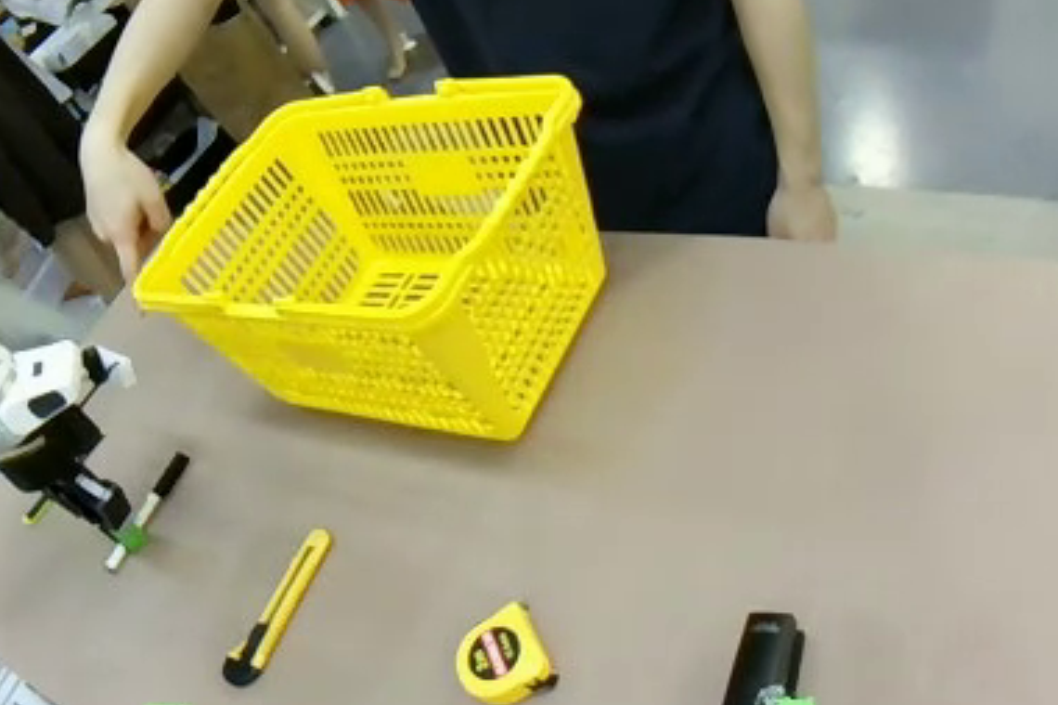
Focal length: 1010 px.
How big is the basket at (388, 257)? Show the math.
Real size ≈ 39.4 cm
Opposite edges: (139, 280), (600, 253)
Size in pixels = √((600 − 139)² + (280 − 253)²) = 462 px
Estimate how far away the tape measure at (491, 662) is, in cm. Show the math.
Real size ≈ 5.6 cm
Opposite edges: (461, 677), (537, 642)
Size in pixels = √((537 − 461)² + (677 − 642)²) = 84 px
Depth = focal length × real size / size in pixels = 1010 × 5.6 / 84 = 67.3 cm
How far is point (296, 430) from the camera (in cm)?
93.0
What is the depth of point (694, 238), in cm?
85.1
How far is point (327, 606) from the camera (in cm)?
77.7
